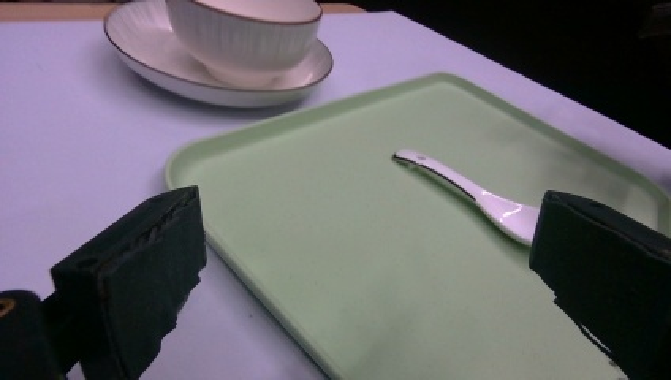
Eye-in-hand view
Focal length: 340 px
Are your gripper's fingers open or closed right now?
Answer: They are open.
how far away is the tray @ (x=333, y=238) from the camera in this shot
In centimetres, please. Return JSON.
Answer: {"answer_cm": 18.9}
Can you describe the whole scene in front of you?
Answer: I see a light green tray on a pale lavender-looking tabletop, with a white spoon resting on the tray. Behind the tray, a pale bowl with a dark rim sits on a matching saucer or plate. My two dark gripper fingers show at the left and right, and the background at the upper right is dark.
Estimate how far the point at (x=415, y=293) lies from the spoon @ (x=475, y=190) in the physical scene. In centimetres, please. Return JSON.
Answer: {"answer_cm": 10.2}
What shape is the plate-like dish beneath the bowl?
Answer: Round
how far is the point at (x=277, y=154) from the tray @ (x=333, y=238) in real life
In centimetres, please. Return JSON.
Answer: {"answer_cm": 7.5}
